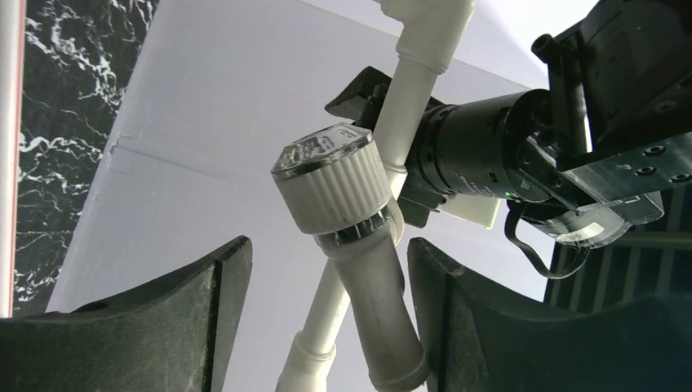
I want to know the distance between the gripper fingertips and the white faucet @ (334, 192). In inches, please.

1.7in

